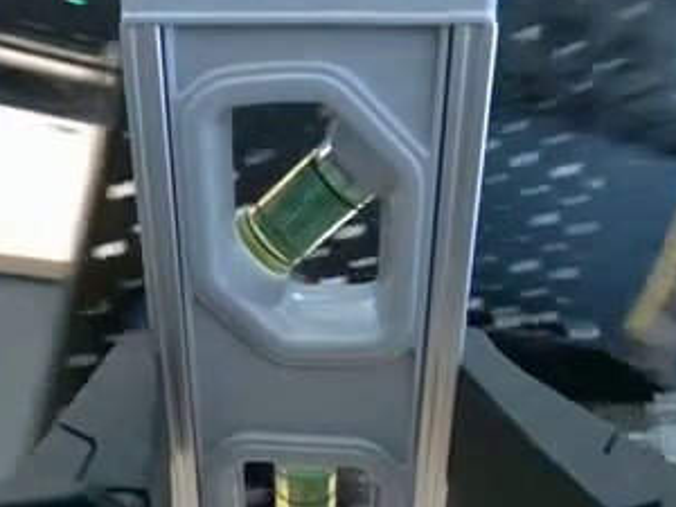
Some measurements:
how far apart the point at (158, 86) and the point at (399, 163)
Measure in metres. It comes to 0.030 m.
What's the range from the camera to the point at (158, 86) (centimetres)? I'd estimate 8.2 cm.
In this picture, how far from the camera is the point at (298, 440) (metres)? Around 0.100 m.
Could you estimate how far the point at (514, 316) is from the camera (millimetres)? 417 mm from the camera.
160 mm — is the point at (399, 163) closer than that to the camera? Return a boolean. True
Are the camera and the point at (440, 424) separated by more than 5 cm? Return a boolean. True
